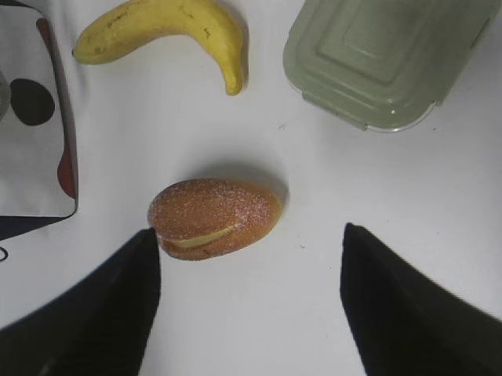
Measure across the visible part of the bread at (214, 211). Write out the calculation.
Physical size ≈ 5.7 cm
Opposite edges: (208, 179), (224, 254)
Size in pixels = √((224 − 208)² + (254 − 179)²) = 77 px
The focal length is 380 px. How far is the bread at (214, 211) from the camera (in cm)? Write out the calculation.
Distance = focal length × physical size / size in pixels = 380 × 5.7 / 77 = 28.1 cm
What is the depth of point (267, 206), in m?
0.284
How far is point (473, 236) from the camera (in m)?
0.256
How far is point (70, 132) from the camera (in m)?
0.424
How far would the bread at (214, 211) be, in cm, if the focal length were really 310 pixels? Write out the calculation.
Distance = focal length × physical size / size in pixels = 310 × 5.7 / 77 = 22.9 cm
